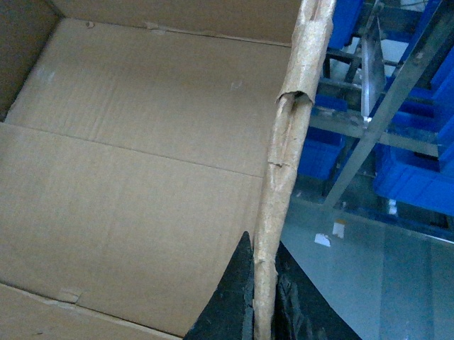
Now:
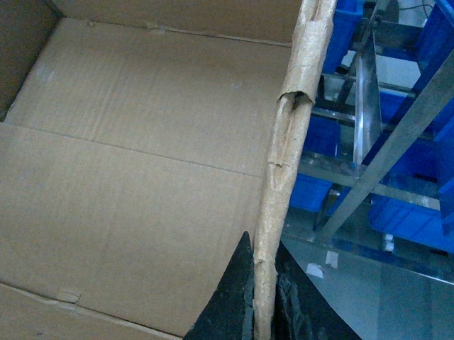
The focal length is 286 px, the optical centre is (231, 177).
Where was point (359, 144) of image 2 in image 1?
[366, 106]
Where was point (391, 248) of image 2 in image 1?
[394, 212]
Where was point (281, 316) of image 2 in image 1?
on the gripper
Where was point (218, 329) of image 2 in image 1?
on the gripper
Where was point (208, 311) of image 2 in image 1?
on the gripper
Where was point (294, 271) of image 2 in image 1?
on the gripper
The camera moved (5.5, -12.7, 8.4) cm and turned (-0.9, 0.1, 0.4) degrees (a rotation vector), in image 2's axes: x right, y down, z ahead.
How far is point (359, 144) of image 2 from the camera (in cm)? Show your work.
Same point in image 1: (366, 106)
Lens distortion: small
Corrected for the turn = (366, 106) rotated by (0.9, -0.1, -0.4) degrees = (365, 100)
Parallax in y = 100 - 144 = -44 px
Pixels from centre = 100 - 177 = -77 px
Depth = (focal length * move down - pixels from centre * move ahead) / parallax = (286 * (-12.7) - (-77) * 8.4) / (-44) = (-3632.2 - (-646.8)) / (-44) = -2985.4 / (-44) = 67.9 cm
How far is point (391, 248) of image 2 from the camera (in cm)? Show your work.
Same point in image 1: (394, 212)
Lens distortion: small
Corrected for the turn = (394, 212) rotated by (0.9, -0.1, -0.4) degrees = (393, 206)
Parallax in y = 206 - 248 = -42 px
Pixels from centre = 206 - 177 = 29 px
Depth = (focal length * move down - pixels from centre * move ahead) / parallax = (286 * (-12.7) - 29 * 8.4) / (-42) = (-3632.2 - 243.6) / (-42) = -3875.8 / (-42) = 92.3 cm
